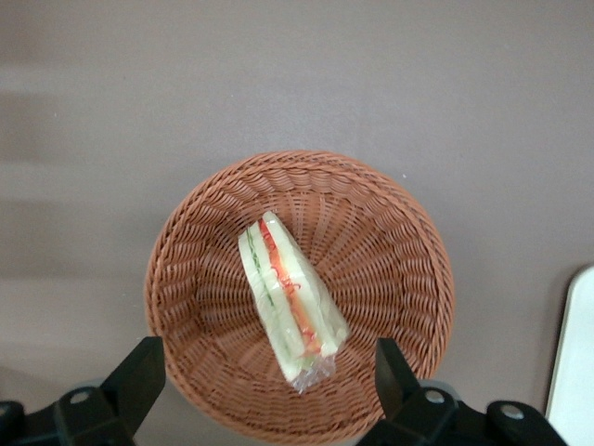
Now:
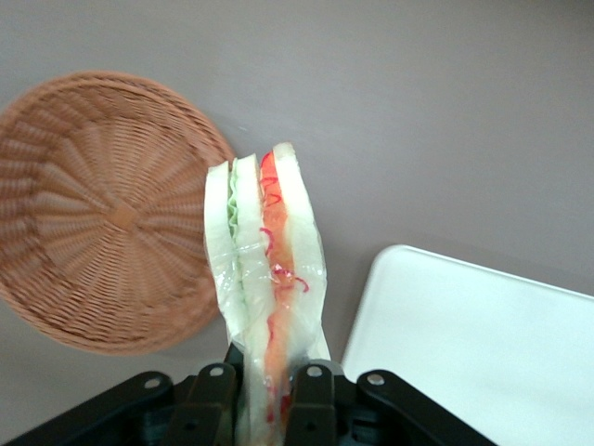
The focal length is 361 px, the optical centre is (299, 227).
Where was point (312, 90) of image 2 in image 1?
[472, 120]
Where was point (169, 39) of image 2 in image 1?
[310, 98]
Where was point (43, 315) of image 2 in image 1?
[241, 418]
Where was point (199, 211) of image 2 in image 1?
[375, 274]
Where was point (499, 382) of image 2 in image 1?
out of view
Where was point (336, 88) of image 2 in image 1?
[498, 113]
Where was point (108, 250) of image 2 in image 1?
hidden
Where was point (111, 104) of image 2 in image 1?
[272, 183]
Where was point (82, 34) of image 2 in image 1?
[217, 114]
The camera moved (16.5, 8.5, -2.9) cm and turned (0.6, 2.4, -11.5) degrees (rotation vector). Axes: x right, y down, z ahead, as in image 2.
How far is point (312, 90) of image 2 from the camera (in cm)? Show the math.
In image 1: (472, 120)
Lens distortion: small
Corrected for the turn = (472, 120) rotated by (-0.6, -2.4, 11.5) degrees = (470, 160)
Shift in x = 470 − 312 = 158 px
Pixels from centre = 470 − 299 = 171 px
Depth = (focal length × move right − pixels from centre × move ahead) / shift = (361 × 16.5 − 171 × (-2.9)) / 158 = (5956.5 − (-495.9)) / 158 = 6452.4 / 158 = 40.8 cm
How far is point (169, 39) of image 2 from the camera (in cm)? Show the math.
In image 1: (310, 98)
Lens distortion: small
Corrected for the turn = (310, 98) rotated by (-0.6, -2.4, 11.5) degrees = (320, 106)
Shift in x = 320 − 169 = 151 px
Pixels from centre = 320 − 299 = 21 px
Depth = (focal length × move right − pixels from centre × move ahead) / shift = (361 × 16.5 − 21 × (-2.9)) / 151 = (5956.5 − (-60.9)) / 151 = 6017.4 / 151 = 39.9 cm
